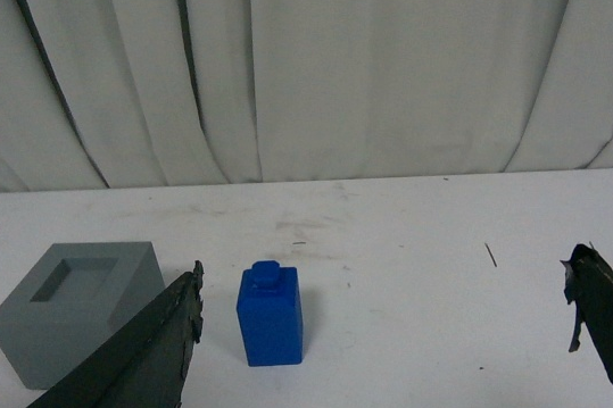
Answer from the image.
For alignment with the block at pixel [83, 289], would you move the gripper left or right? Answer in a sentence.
The side of the gripper that the block at pixel [83, 289] is on is the left.
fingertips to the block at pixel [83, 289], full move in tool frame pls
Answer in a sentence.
It's 8.4 inches to the left, 7.8 inches down and 7.7 inches forward in the gripper's frame.
